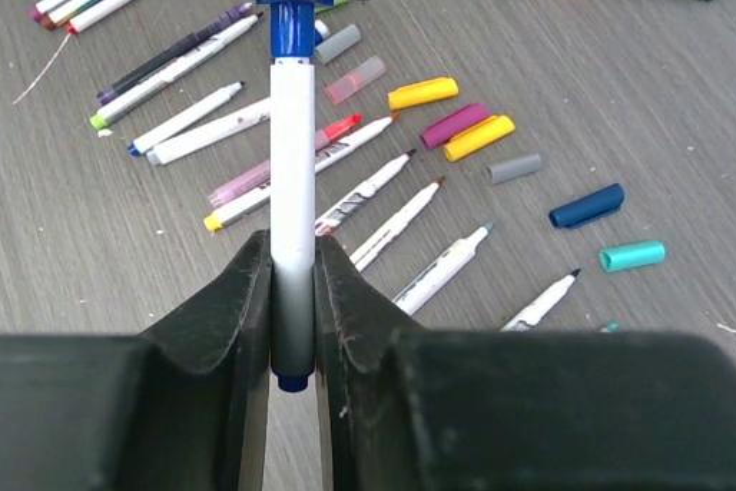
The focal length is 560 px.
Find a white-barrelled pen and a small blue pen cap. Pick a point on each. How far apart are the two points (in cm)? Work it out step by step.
White-barrelled pen: pixel (530, 315), depth ≈ 30.0 cm
Small blue pen cap: pixel (600, 203), depth ≈ 31.2 cm
Offset across the image ≈ 7.4 cm
Depth offset = 31.2 − 30.0 = 1.2 cm
Straight-line distance = √(offset across the image² + depth offset²) = √(7.4² + 1.2²) = 7.5 cm
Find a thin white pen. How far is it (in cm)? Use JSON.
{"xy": [457, 256], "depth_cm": 31.3}
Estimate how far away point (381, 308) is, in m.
0.092
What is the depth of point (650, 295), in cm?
30.4
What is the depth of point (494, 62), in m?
0.355
